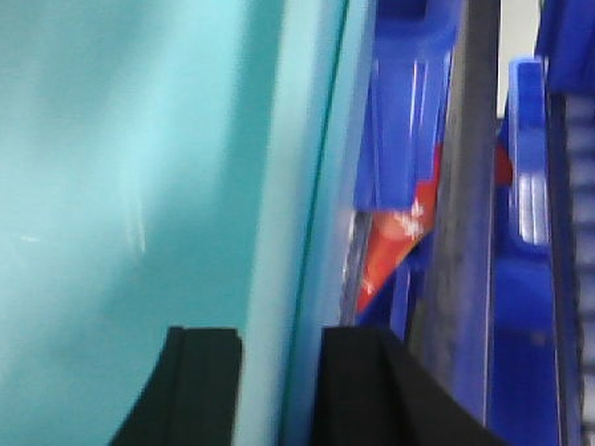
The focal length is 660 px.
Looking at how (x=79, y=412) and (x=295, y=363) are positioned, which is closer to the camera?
(x=295, y=363)

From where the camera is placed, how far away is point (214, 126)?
0.21 m

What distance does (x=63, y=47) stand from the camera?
0.704 feet

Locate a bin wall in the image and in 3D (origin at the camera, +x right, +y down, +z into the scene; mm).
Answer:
[283, 226], at (-3, 1, 130)

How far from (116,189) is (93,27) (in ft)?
0.18

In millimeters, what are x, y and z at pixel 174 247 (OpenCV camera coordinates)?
(-39, 8, 208)

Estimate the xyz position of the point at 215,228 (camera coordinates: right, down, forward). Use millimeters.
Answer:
(-27, 2, 214)

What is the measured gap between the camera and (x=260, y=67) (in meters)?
0.23

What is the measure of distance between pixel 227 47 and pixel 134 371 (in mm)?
111

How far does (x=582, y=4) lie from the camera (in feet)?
1.60

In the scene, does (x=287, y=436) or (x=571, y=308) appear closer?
(x=287, y=436)

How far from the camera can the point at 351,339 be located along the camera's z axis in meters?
0.11

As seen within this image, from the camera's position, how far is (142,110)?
209 mm

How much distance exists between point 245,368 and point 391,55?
0.25 metres

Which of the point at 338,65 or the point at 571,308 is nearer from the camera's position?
the point at 338,65

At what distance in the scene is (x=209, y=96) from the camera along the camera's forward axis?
0.21m

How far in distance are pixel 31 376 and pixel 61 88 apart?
9.3 cm

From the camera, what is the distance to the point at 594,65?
20.95 inches
